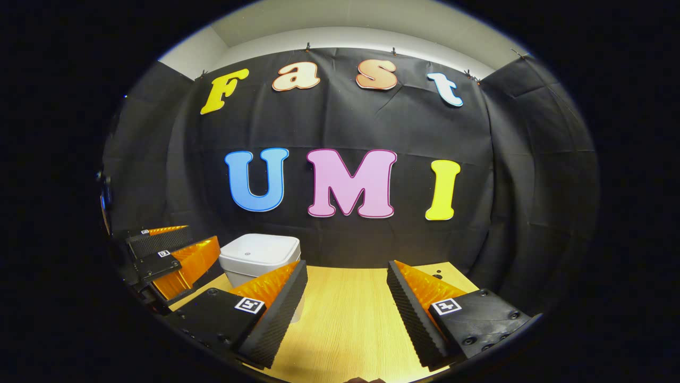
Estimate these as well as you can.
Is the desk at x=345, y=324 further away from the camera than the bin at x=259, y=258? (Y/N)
Y.

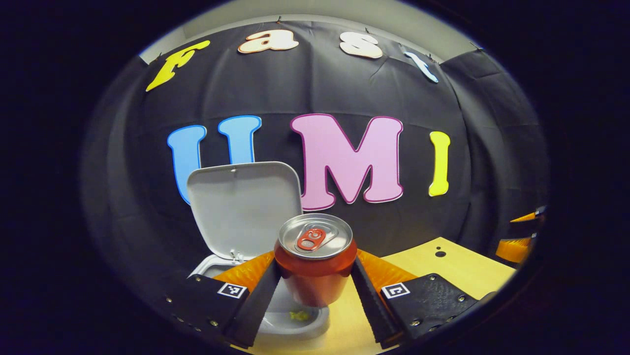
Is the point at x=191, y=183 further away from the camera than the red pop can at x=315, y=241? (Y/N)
Y.

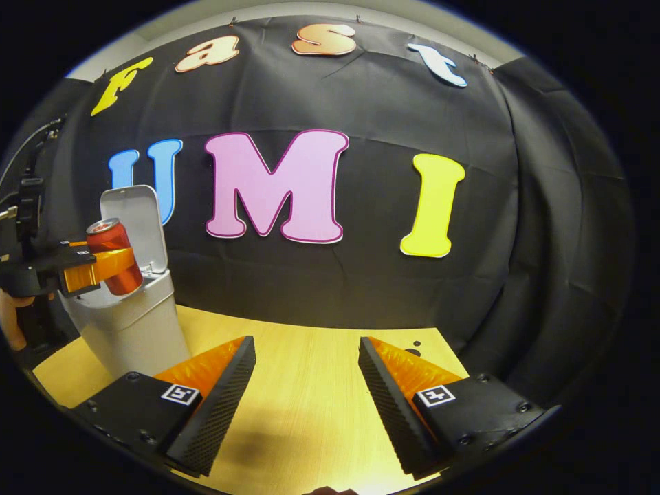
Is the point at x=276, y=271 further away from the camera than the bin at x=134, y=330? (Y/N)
Y.

